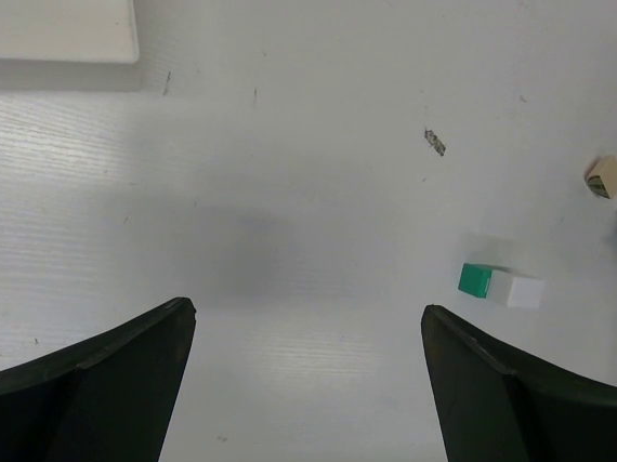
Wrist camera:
Q: Hey, can you tell me if the white block near (511, 289) is wider than 1.8 inches?
A: no
Q: Is a finger opening of 3 inches wide enough for the teal-green cube near (475, 278)?
A: yes
Q: Could you work out how the white block near (511, 289) must move to reach the teal-green cube near (475, 278), in terms of the camera's left/right, up/down and forward/back? (Unit: inches) Positive means right and up and forward.
A: -0.9, +0.4, +1.2
